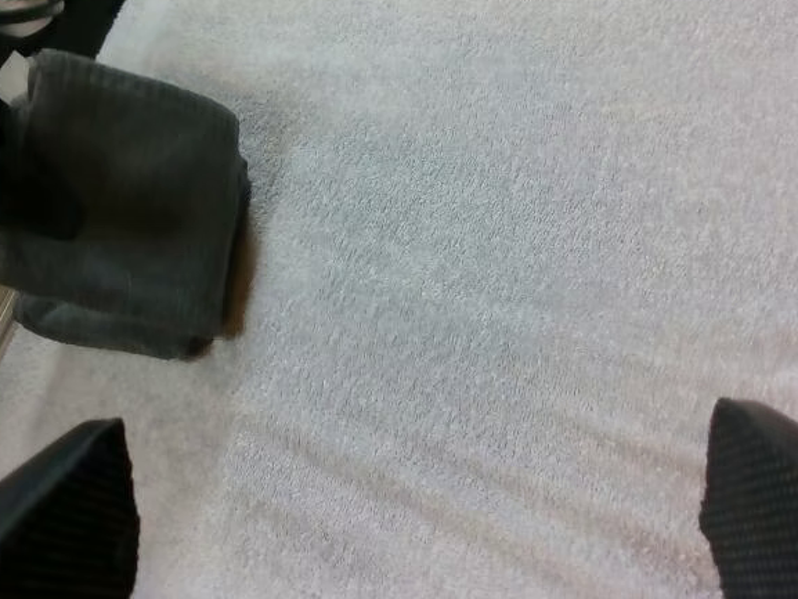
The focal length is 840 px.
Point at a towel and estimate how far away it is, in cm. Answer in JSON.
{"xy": [144, 150], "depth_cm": 52.8}
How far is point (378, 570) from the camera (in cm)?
46.8
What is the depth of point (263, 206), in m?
0.613
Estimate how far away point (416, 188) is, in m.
0.554
